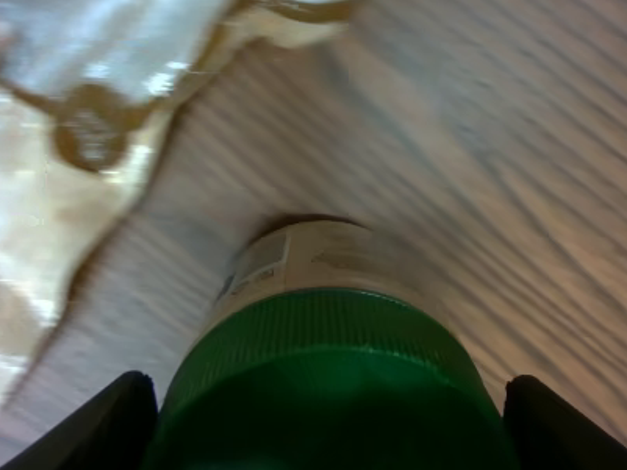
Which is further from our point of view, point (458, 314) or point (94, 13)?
point (458, 314)

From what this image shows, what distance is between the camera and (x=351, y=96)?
0.485 ft

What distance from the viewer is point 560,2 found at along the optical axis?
14.1 cm

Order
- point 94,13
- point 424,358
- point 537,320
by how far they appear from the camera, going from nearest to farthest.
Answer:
point 424,358, point 94,13, point 537,320

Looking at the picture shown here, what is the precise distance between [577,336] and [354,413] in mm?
125

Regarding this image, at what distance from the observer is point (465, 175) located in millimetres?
155

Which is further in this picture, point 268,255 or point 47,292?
point 47,292

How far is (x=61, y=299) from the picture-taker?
154 mm

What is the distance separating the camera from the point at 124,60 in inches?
5.25

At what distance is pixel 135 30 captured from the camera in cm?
13.0

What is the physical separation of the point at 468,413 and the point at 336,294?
3.0 centimetres

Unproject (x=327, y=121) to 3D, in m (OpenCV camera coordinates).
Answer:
(0.004, -0.034, 0.150)

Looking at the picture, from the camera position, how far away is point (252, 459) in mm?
80

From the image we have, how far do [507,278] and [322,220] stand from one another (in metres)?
0.064

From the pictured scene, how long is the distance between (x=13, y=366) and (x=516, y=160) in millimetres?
165

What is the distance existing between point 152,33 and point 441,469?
0.390ft

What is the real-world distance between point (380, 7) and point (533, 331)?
0.382ft

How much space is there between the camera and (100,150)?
0.466 feet

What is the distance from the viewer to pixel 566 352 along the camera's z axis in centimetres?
17.1

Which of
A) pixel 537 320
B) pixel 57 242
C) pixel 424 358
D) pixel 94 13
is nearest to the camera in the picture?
pixel 424 358

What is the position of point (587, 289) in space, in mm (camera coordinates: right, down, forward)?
(92, 18, 165)

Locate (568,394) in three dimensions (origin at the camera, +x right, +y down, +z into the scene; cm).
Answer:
(9.1, 5.7, 17.6)
